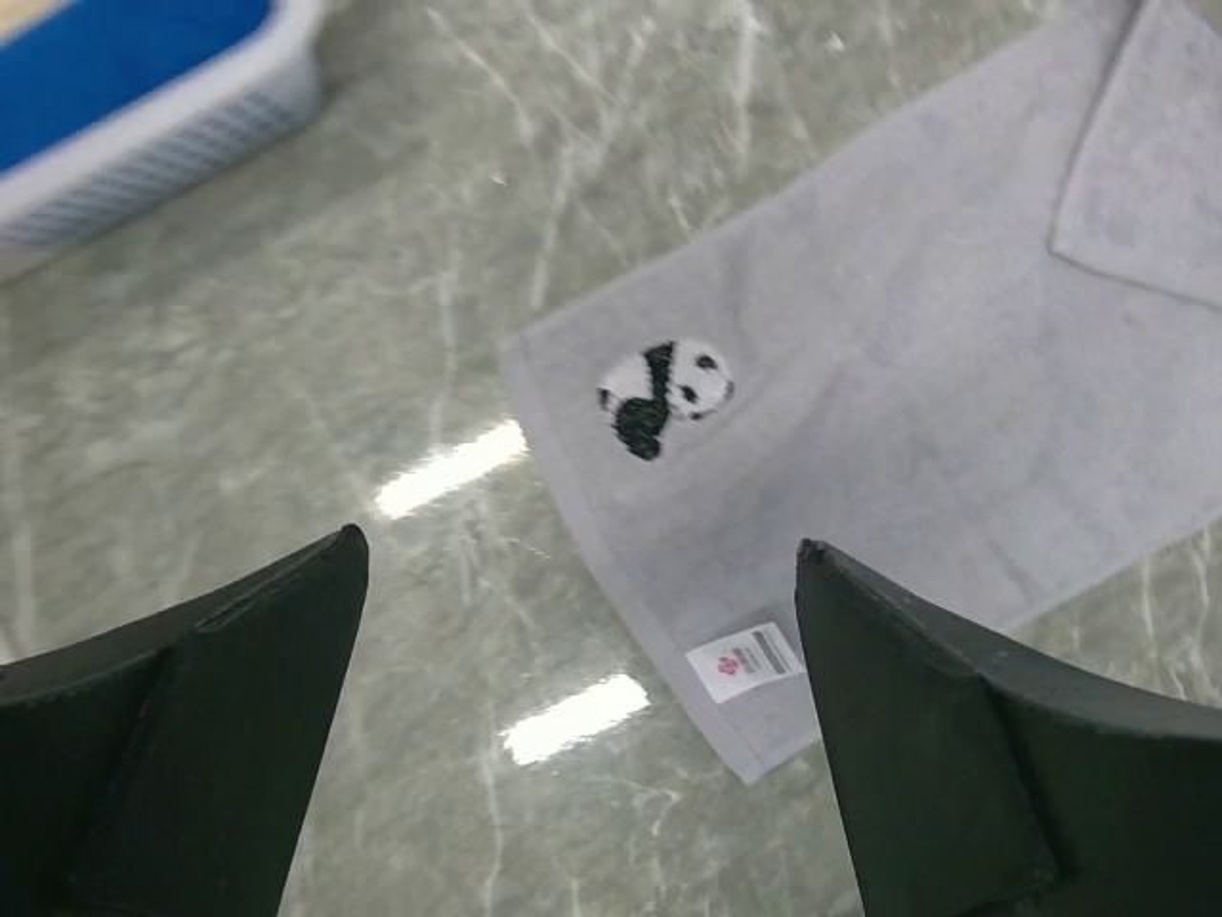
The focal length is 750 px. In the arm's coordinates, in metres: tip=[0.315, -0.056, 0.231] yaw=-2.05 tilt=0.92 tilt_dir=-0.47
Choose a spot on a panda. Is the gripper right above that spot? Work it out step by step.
Panda: at (676, 381)
Where the gripper would land: (607, 516)
Error right in the picture ≈ 0.034 m
Error up in the picture ≈ 0.066 m
Picture right, in the arm's axes = (cos(yaw), sin(yaw)) = (cos(-2.05), sin(-2.05)) = (-0.461, -0.887)
Picture up, in the arm's axes = (-sin(yaw), cos(yaw)) = (0.887, -0.461)
Move = error right × picture right + error up × picture up = 0.034 × (-0.461, -0.887) + 0.066 × (0.887, -0.461) = (0.043, -0.061) m
Target = tip + move = (0.315, -0.056) + (0.043, -0.061) = (0.358, -0.117) m
Distance to move = √(0.043² + (-0.061)²) = 0.075 m
Lined up (within 0.02 m)? 0.075 ≥ 0.02, so no
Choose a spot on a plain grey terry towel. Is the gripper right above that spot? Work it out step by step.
Plain grey terry towel: at (940, 363)
Where the gripper would land: (607, 516)
Error right in the picture ≈ 0.163 m
Error up in the picture ≈ 0.076 m
Picture right, in the arm's axes = (cos(yaw), sin(yaw)) = (cos(-2.05), sin(-2.05)) = (-0.461, -0.887)
Picture up, in the arm's axes = (-sin(yaw), cos(yaw)) = (0.887, -0.461)
Move = error right × picture right + error up × picture up = 0.163 × (-0.461, -0.887) + 0.076 × (0.887, -0.461) = (-0.008, -0.180) m
Target = tip + move = (0.315, -0.056) + (-0.008, -0.180) = (0.307, -0.236) m
Distance to move = √((-0.008)² + (-0.180)²) = 0.180 m
Lined up (within 0.02 m)? 0.180 ≥ 0.02, so no
